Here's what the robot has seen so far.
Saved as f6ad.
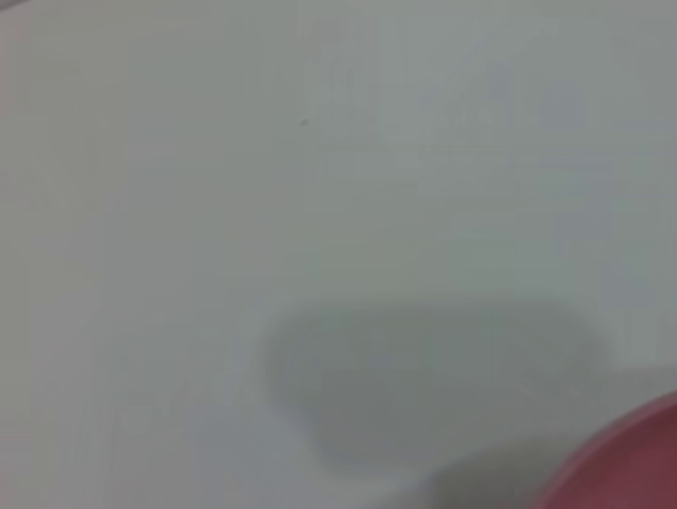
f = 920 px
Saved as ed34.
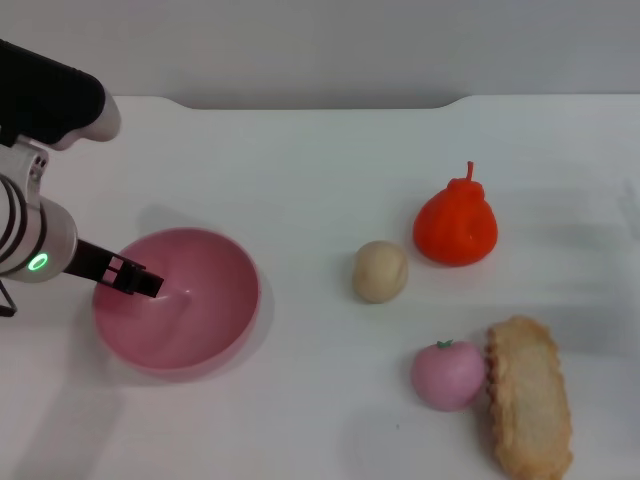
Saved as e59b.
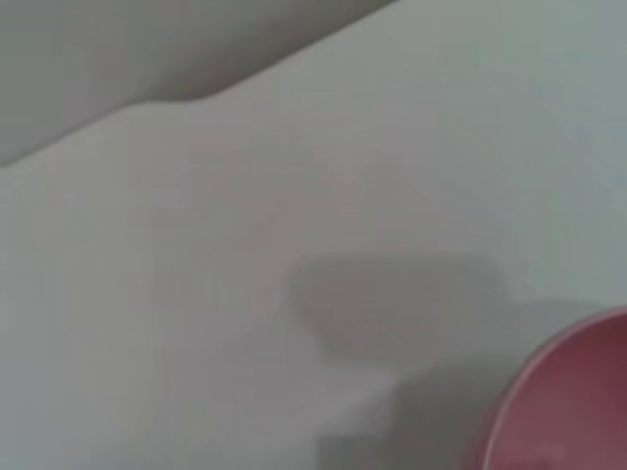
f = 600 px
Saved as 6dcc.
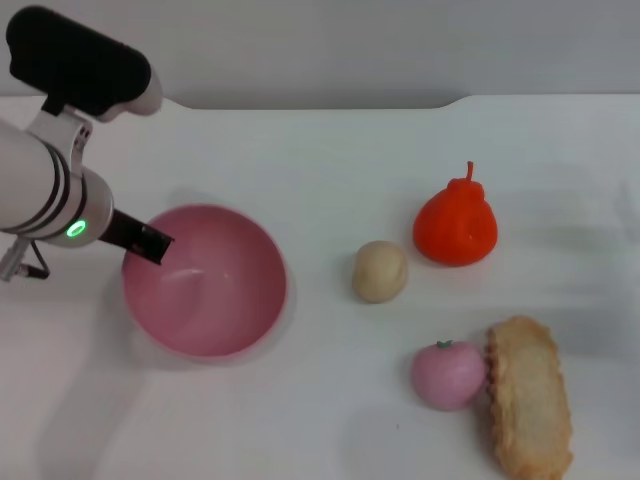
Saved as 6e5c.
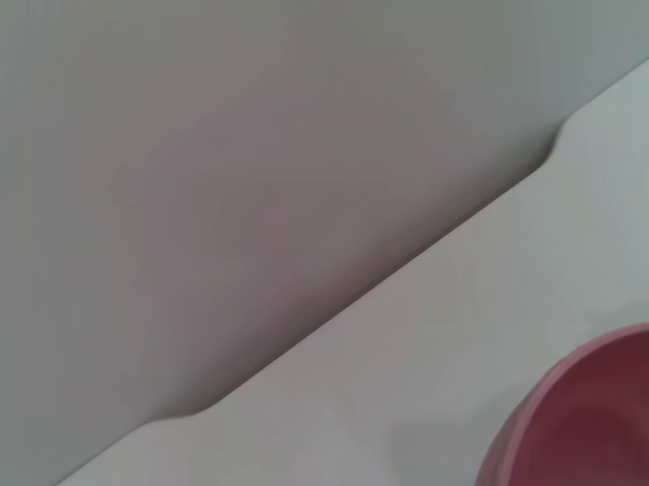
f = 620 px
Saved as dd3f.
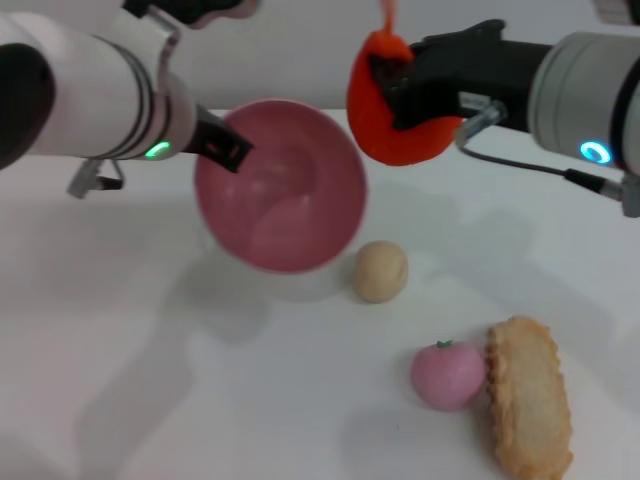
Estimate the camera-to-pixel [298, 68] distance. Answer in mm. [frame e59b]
363 millimeters
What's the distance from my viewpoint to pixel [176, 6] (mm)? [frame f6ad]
367 millimeters
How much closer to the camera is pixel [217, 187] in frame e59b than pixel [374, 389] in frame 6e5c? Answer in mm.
67 millimeters
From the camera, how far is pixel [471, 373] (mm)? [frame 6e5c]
387 millimeters
